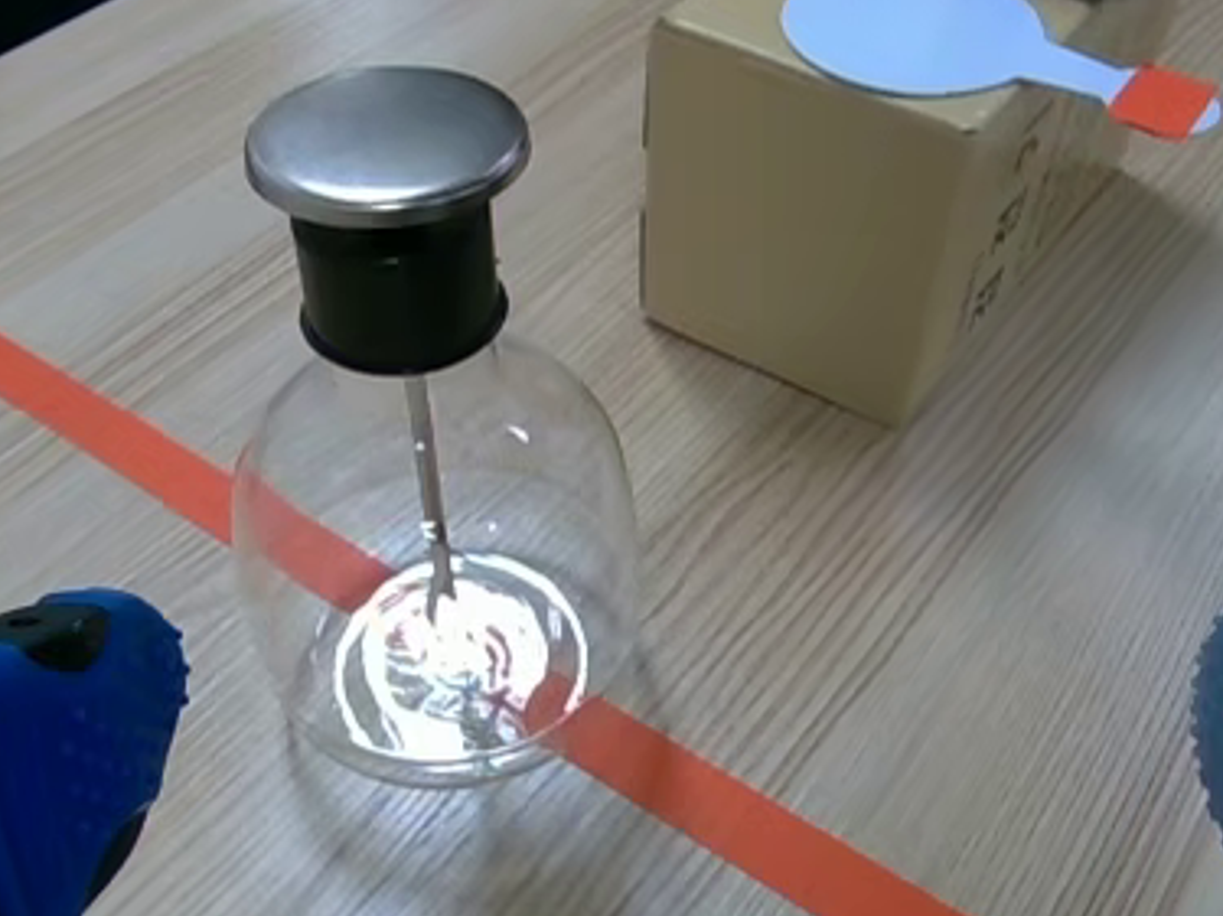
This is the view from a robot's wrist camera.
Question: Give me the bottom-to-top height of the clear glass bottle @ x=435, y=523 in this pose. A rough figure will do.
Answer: Approx. 0.15 meters.

